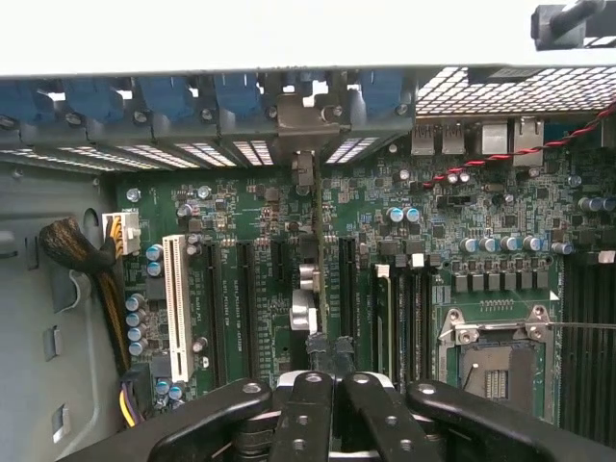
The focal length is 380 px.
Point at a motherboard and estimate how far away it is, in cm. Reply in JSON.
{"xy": [439, 274], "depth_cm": 23.6}
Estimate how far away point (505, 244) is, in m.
0.23
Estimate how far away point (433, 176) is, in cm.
23.1
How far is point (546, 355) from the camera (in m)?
0.24
